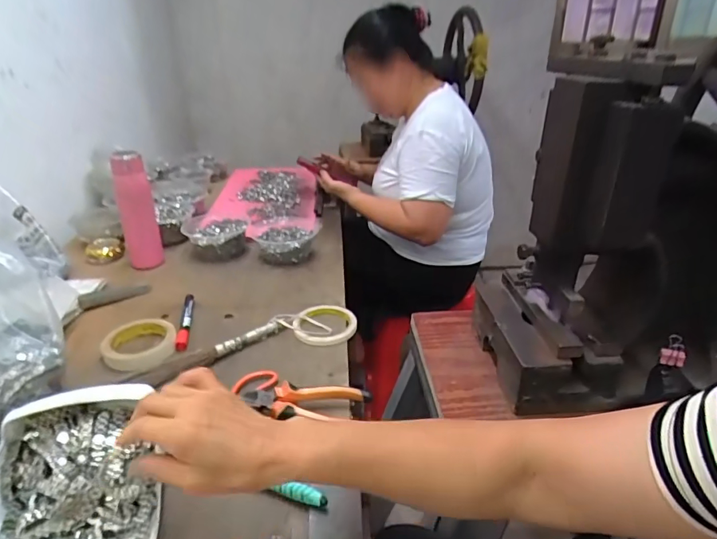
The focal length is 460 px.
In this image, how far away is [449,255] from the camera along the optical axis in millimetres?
1184

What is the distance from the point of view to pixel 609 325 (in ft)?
1.995

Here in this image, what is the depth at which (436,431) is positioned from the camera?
387mm

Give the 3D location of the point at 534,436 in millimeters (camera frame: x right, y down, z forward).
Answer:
(140, 133, 367)

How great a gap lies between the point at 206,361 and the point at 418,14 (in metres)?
0.970

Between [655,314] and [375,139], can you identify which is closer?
[655,314]

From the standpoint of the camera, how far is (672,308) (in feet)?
1.939

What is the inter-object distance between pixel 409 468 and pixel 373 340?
39.11 inches

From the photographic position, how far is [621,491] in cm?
31.6

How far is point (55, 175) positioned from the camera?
3.398 feet

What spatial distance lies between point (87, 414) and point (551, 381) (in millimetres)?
523

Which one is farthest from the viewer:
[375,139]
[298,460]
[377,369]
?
[375,139]

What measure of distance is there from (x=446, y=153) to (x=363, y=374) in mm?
754

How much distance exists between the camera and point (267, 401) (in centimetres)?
54.2

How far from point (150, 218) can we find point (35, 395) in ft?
1.531

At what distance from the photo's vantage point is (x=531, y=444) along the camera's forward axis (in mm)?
362

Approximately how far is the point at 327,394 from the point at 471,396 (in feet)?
0.666

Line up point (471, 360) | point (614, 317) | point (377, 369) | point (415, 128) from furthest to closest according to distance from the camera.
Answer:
point (377, 369) > point (415, 128) > point (471, 360) > point (614, 317)

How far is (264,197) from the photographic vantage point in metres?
1.217

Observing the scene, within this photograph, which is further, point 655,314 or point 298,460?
point 655,314

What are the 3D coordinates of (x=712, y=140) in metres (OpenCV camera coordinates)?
(0.374, -0.136, 0.485)

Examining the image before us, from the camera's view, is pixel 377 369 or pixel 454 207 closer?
pixel 454 207

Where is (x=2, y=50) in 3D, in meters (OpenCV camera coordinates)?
(-0.693, -0.425, 0.894)
